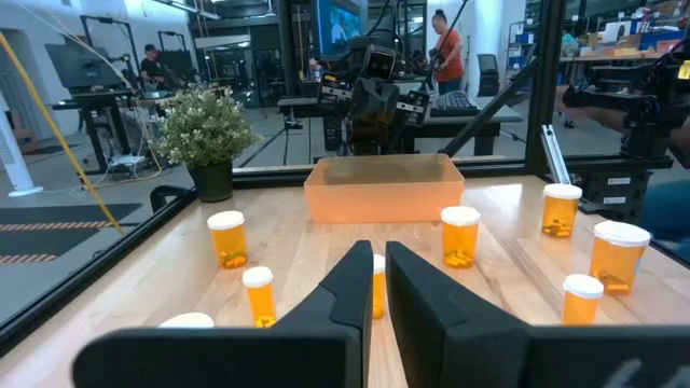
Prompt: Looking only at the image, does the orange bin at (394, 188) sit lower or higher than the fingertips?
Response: higher

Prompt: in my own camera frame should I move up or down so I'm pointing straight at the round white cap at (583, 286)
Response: down

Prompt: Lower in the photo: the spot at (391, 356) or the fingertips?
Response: the spot at (391, 356)

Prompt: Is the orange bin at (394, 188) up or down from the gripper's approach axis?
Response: down

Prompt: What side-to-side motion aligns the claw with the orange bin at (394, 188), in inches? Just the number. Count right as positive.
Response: 2.3

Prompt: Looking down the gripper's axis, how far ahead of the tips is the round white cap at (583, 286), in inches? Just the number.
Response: 5.7

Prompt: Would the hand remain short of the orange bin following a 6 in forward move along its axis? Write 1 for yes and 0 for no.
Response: 1

